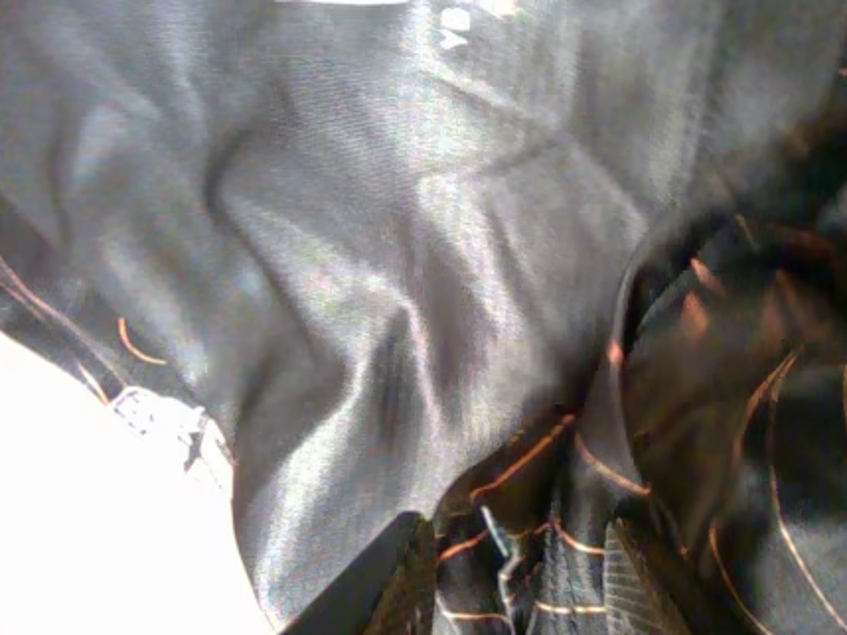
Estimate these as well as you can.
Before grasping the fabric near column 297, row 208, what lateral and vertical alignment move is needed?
45mm to the left; 36mm up
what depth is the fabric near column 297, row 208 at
around 130mm
